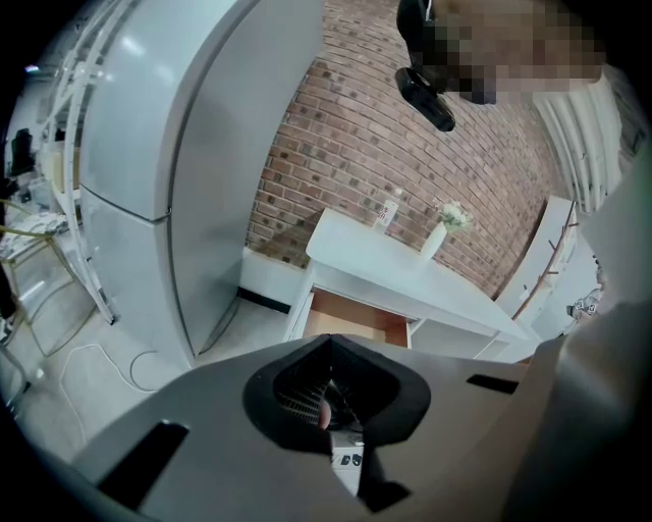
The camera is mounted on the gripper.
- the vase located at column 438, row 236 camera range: 0.659 meters
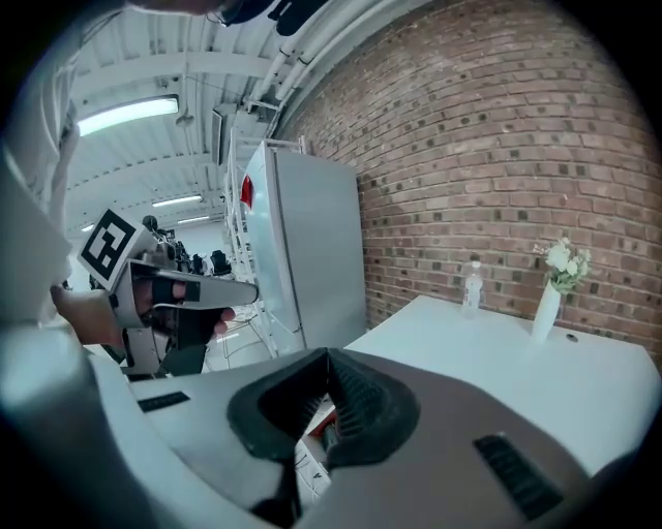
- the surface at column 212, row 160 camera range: 1.843 meters
